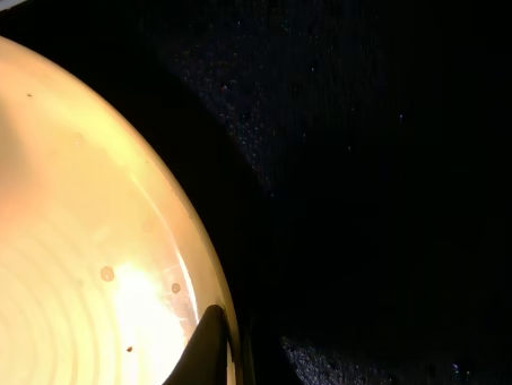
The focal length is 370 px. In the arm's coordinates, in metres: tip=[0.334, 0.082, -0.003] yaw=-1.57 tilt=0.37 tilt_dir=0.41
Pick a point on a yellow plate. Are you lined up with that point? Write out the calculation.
Yellow plate: pixel (77, 210)
Where the gripper would land: (229, 337)
Gap right in the picture: about -0.045 m
Gap up in the picture: about 0.032 m
Picture right, in the arm's axes = (cos(yaw), sin(yaw)) = (cos(-1.57), sin(-1.57)) = (0.001, -1.000)
Picture up, in the arm's axes = (-sin(yaw), cos(yaw)) = (1.000, 0.001)
Move = gap right * picture right + gap up * picture up = -0.045 * (0.001, -1.000) + 0.032 * (1.000, 0.001) = (0.032, 0.045) m
Goal = tip + move = (0.334, 0.082) + (0.032, 0.045) = (0.366, 0.127) m
Distance to move = sqrt(0.032^2 + 0.045^2) = 0.055 m
Lined up (within 0.02 m)? 0.055 >= 0.02, so no
